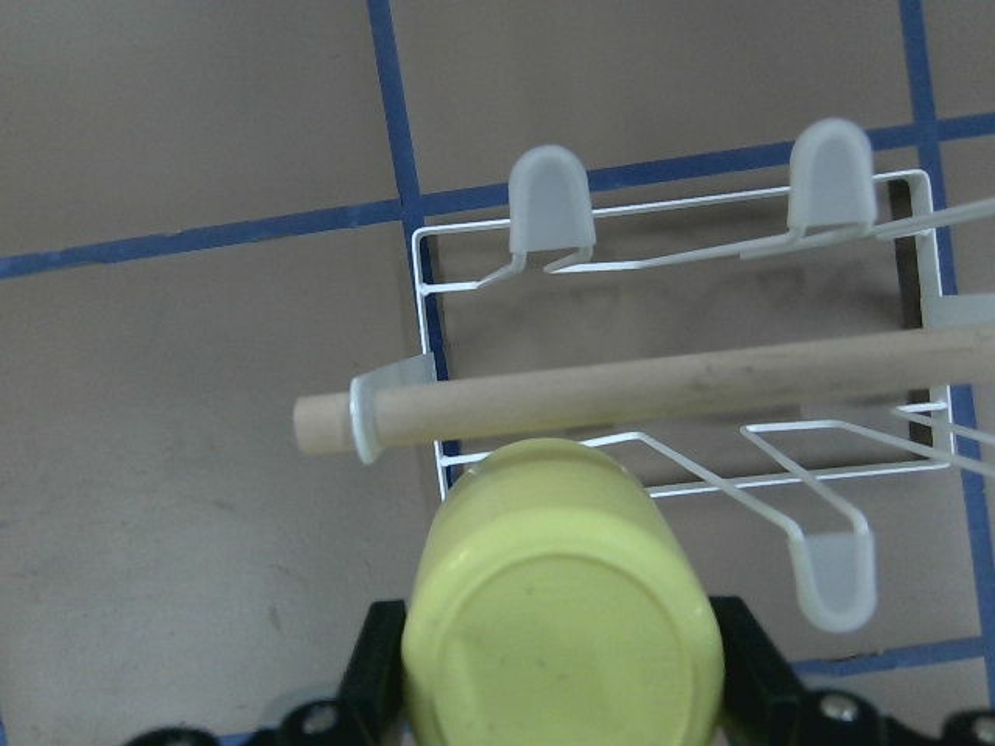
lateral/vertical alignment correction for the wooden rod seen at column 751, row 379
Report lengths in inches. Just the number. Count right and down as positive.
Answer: 1.6, -2.2
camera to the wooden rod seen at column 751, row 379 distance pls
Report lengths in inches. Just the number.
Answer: 6.1
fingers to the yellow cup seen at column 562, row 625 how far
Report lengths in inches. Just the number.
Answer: 1.2
